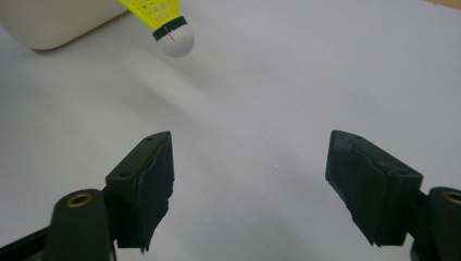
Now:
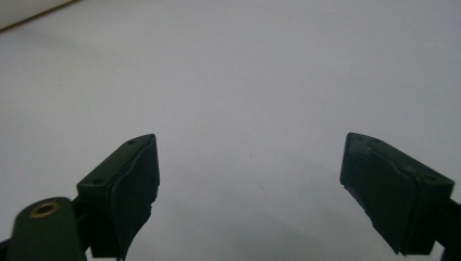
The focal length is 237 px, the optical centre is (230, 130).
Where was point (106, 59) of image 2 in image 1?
[183, 96]
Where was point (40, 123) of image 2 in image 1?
hidden
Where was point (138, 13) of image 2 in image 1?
[214, 29]
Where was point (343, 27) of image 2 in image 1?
[458, 90]
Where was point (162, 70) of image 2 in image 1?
[245, 125]
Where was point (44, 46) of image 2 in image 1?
[120, 66]
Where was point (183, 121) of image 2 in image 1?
[270, 207]
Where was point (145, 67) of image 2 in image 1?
[226, 118]
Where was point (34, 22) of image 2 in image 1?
[108, 28]
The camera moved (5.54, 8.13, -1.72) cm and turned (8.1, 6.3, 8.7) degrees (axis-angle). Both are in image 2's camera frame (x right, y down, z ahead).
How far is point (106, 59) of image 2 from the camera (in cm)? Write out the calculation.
Match in image 1: (183, 96)
Lens distortion: small
Without the rotation = (183, 96) rotated by (-8.1, -6.3, -8.7) degrees = (154, 139)
Parallax in y = 139 - 59 = 80 px
Pixels from centre = 139 - 130 = 9 px
Depth = (focal length * move down - pixels from centre * move ahead) / parallax = (237 * 8.13 - 9 * (-1.72)) / 80 = (1926.81 - (-15.48)) / 80 = 1942.29 / 80 = 24.3 cm
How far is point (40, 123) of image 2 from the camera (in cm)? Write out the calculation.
Match in image 1: hidden, so can't triangulate
Depth ~ 18.3 cm
